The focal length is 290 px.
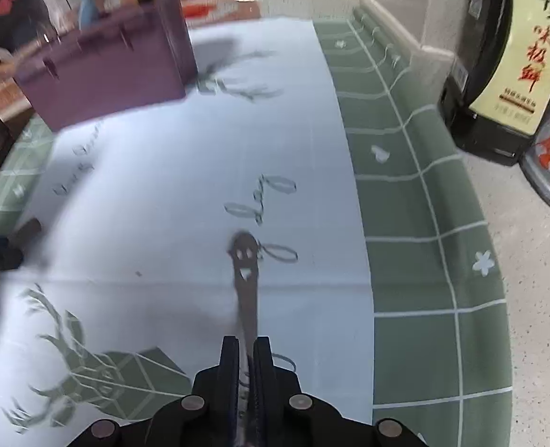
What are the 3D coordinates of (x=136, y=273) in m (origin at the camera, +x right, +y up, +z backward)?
(-0.086, -0.029, -0.164)

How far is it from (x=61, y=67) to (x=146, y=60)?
0.301 ft

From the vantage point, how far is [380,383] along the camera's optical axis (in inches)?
4.82

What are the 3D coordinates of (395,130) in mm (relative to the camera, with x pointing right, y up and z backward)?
(95, 76, -210)

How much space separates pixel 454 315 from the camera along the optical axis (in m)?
0.13

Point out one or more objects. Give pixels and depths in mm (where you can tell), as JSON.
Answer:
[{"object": "metal spoon", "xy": [245, 260], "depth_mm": 164}, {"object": "purple utensil holder", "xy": [109, 74], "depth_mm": 218}, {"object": "dark sauce bottle", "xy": [517, 60]}]

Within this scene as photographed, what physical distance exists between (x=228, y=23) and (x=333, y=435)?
0.46 meters

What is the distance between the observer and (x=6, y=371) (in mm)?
128

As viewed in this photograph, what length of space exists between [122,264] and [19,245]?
12.9cm

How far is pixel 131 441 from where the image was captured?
0.05 meters

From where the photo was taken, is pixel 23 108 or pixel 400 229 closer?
pixel 400 229

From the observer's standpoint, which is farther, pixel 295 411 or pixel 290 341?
pixel 290 341

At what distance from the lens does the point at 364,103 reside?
0.23 meters

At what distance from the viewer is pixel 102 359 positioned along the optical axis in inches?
5.35

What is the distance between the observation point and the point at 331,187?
0.619 ft

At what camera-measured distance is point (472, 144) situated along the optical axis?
0.20 m

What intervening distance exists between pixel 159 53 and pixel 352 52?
0.20 meters

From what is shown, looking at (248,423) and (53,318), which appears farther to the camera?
(53,318)
